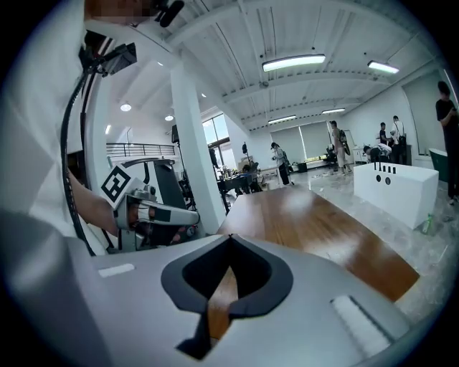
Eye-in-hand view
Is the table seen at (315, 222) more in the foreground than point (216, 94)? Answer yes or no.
Yes.
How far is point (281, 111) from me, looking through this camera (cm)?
I'd estimate 345.0 centimeters.
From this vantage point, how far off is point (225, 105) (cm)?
The camera is 246.0 centimeters from point (225, 105).
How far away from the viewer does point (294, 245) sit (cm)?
29.6 centimeters from the camera.
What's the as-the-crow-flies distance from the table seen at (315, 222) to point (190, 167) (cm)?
Estimated: 115.5 centimeters.
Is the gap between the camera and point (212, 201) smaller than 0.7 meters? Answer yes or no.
No.
